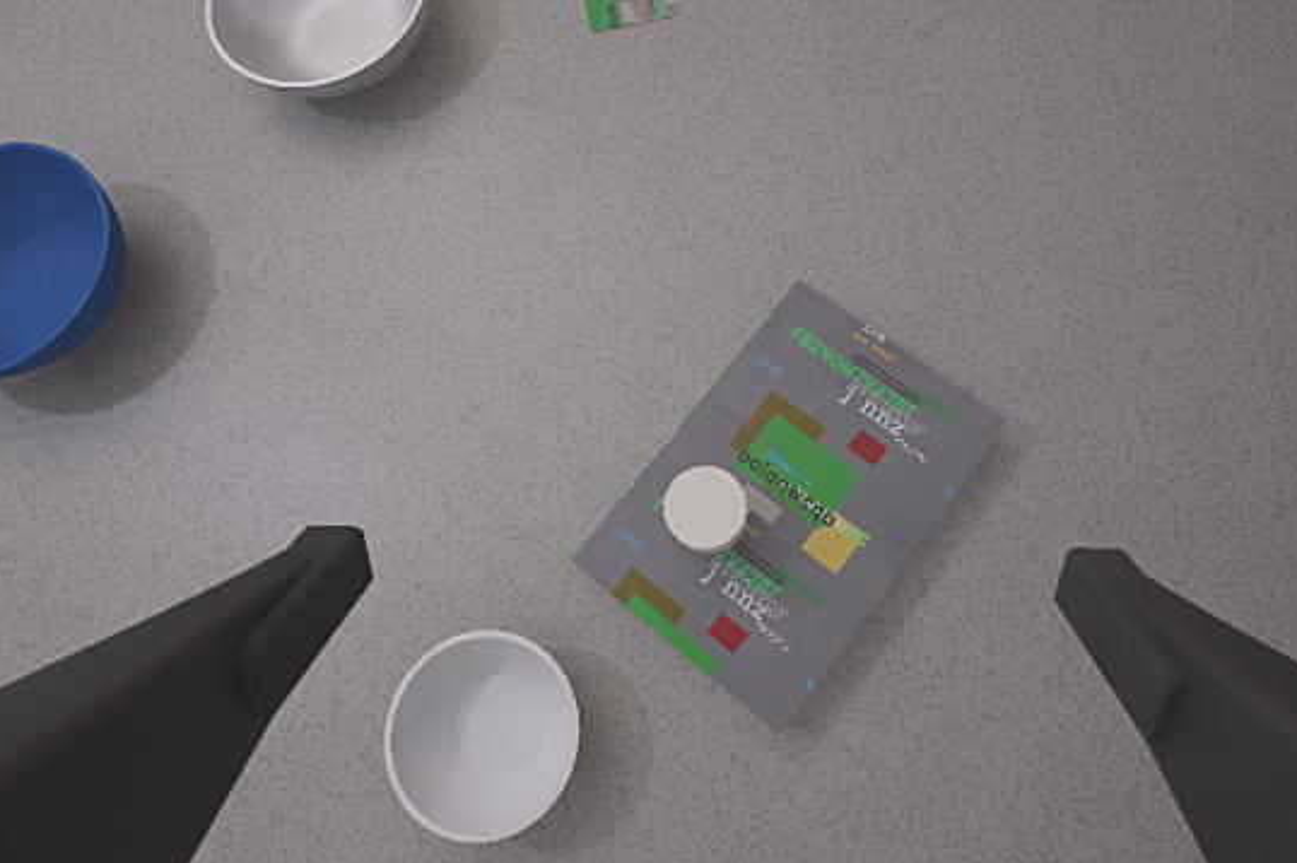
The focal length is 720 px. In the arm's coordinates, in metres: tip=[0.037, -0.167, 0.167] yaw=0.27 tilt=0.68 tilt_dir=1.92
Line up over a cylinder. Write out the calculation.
Cylinder: pixel (707, 509)
Going straight down, the gripper lands at: (744, 594)
Gap right in the picture ≈ -0.016 m
Gap up in the picture ≈ 0.036 m
Picture right, in the arm's axes = (cos(yaw), sin(yaw)) = (cos(0.27), sin(0.27)) = (0.964, 0.267)
Picture up, in the arm's axes = (-sin(yaw), cos(yaw)) = (-0.267, 0.964)
Move = gap right × picture right + gap up × picture up = -0.016 × (0.964, 0.267) + 0.036 × (-0.267, 0.964) = (-0.025, 0.030) m
Target = tip + move = (0.037, -0.167) + (-0.025, 0.030) = (0.012, -0.137) m
Distance to move = √((-0.025)² + 0.030²) = 0.039 m
Already lined up (within 0.02 m)? 0.039 ≥ 0.02, so no
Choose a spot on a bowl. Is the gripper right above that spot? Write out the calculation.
Bowl: pixel (480, 736)
Going straight down, the gripper lands at: (744, 594)
Gap right in the picture ≈ -0.122 m
Gap up in the picture ≈ -0.068 m
Picture right, in the arm's axes = (cos(yaw), sin(yaw)) = (cos(0.27), sin(0.27)) = (0.964, 0.267)
Picture up, in the arm's axes = (-sin(yaw), cos(yaw)) = (-0.267, 0.964)
Move = gap right × picture right + gap up × picture up = -0.122 × (0.964, 0.267) + (-0.068) × (-0.267, 0.964) = (-0.099, -0.098) m
Target = tip + move = (0.037, -0.167) + (-0.099, -0.098) = (-0.062, -0.265) m
Distance to move = √((-0.099)² + (-0.098)²) = 0.139 m
Lined up (within 0.02 m)? 0.139 ≥ 0.02, so no
